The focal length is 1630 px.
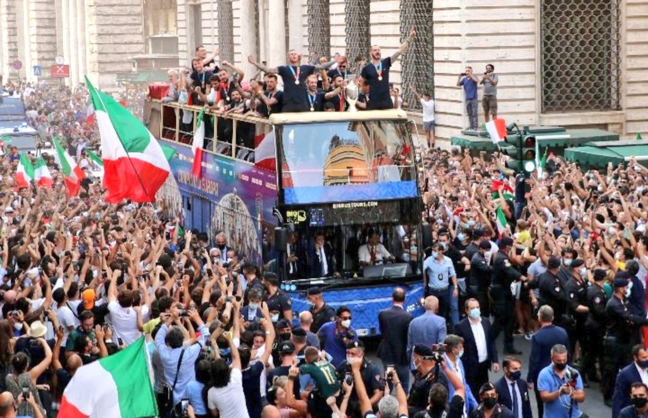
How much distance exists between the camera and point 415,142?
36.4 meters

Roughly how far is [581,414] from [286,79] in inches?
307

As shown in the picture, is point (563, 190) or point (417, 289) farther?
point (563, 190)

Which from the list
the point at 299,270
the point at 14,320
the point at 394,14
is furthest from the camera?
the point at 394,14

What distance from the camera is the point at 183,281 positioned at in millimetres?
16844

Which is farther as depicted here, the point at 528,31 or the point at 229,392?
the point at 528,31

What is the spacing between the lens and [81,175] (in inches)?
1126

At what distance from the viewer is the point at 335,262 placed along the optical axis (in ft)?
62.1

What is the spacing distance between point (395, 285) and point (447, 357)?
597 centimetres

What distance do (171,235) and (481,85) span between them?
1217cm

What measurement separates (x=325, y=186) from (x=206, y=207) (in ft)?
15.8

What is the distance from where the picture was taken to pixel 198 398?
42.1 ft

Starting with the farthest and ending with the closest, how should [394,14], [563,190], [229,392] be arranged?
[394,14], [563,190], [229,392]

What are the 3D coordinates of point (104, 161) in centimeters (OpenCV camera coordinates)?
(-307, -66, 2277)

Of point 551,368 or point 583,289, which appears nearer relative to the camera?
point 551,368

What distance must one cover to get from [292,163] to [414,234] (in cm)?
166

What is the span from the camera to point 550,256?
1798 cm

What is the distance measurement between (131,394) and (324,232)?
7.17 metres

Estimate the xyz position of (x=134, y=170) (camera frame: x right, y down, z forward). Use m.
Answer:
(-2.63, -0.53, 22.61)

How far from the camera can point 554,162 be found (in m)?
27.8

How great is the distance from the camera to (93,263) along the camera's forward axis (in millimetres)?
18484

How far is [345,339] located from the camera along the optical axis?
14812 millimetres

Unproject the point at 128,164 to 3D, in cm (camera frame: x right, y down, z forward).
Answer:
(-273, -61, 2269)
